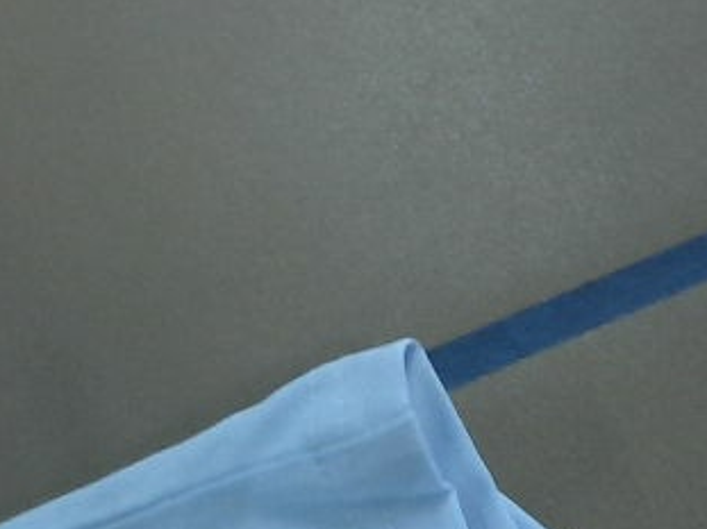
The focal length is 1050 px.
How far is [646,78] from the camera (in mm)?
246

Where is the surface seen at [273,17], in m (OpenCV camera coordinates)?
(-0.020, -0.063, 0.266)

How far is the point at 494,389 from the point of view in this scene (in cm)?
21.6

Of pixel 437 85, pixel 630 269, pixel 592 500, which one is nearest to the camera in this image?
pixel 592 500

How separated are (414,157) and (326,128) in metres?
0.02

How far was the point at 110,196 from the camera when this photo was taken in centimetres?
24.8

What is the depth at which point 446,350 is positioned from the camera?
0.726ft

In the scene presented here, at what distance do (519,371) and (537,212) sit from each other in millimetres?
38

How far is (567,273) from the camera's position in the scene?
0.23 m

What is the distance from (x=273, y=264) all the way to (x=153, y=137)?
4.8 centimetres

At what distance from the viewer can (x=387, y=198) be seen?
239 mm

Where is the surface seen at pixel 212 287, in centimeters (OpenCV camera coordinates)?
(-3.1, 0.5, 23.5)

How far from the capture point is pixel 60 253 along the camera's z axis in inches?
9.60

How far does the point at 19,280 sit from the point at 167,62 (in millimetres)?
65

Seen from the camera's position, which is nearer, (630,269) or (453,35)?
(630,269)

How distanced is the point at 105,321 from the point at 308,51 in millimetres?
83

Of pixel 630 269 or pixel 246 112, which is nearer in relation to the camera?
pixel 630 269

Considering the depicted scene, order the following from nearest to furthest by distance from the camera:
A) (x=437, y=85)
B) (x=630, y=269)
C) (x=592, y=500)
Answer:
(x=592, y=500) → (x=630, y=269) → (x=437, y=85)

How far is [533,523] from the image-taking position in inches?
8.03

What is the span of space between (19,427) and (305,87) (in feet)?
0.33

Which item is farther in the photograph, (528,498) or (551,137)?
(551,137)

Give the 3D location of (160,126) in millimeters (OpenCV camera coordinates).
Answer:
(-47, -34, 255)

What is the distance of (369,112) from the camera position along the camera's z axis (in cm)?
25.0
